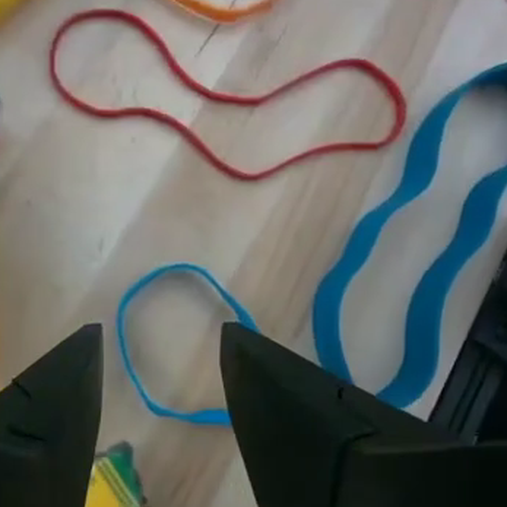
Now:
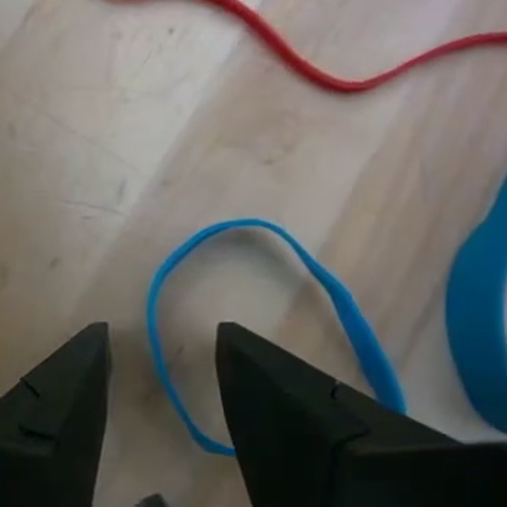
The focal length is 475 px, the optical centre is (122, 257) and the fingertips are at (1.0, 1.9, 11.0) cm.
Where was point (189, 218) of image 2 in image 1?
[144, 263]
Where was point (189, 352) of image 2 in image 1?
[144, 350]
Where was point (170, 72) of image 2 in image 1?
[132, 167]
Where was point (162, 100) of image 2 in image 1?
[127, 185]
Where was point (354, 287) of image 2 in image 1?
[252, 309]
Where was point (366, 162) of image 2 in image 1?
[260, 226]
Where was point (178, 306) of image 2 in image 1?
[137, 320]
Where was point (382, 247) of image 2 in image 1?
[270, 282]
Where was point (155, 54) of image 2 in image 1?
[122, 155]
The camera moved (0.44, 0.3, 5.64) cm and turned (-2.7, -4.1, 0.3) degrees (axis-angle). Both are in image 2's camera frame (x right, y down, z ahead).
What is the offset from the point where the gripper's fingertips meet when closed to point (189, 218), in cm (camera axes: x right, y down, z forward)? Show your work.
In image 1: (144, 263)
Lens distortion: small
Without the rotation = (144, 263) rotated by (2.7, 4.1, -0.3) degrees = (178, 240)
Disparity in y = 240 − 218 = 22 px
Pixels from centre = 240 − 257 = -17 px
Depth = (focal length × move down − pixels from centre × move ahead) ÷ disparity = (475 × 0.3 − (-17) × 5.64) ÷ 22 = (142.5 − (-95.88)) ÷ 22 = 238.38 ÷ 22 = 10.8 cm
Right of the camera = (x − centre x) × depth ÷ focal length = (189 − 122) × 10.8 ÷ 475 = 1.5 cm
Down from the camera = (y − centre y) × depth ÷ focal length = (218 − 257) × 10.8 ÷ 475 = -0.9 cm
Offset = (right, down, depth) − fingertips = (1.5, -0.9, 10.8) − (1.0, 1.9, 11.0) = (0.5, -2.8, -0.2) cm
Would closing now pinch that exact spot? no
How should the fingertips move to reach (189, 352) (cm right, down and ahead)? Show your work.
In image 1: (144, 350)
Lens distortion: small
Without the rotation = (144, 350) rotated by (2.7, 4.1, -0.3) degrees = (178, 327)
Disparity in y = 327 − 352 = -25 px
Pixels from centre = 327 − 257 = 70 px
Depth = (focal length × move down − pixels from centre × move ahead) ÷ disparity = (475 × 0.3 − 70 × 5.64) ÷ (-25) = (142.5 − 394.8) ÷ (-25) = -252.3 ÷ (-25) = 10.1 cm
Right of the camera = (x − centre x) × depth ÷ focal length = (189 − 122) × 10.1 ÷ 475 = 1.4 cm
Down from the camera = (y − centre y) × depth ÷ focal length = (352 − 257) × 10.1 ÷ 475 = 2.0 cm
Offset = (right, down, depth) − fingertips = (1.4, 2.0, 10.1) − (1.0, 1.9, 11.0) = (0.4, 0.1, -0.9) cm
Would closing now pinch that exact spot? yes
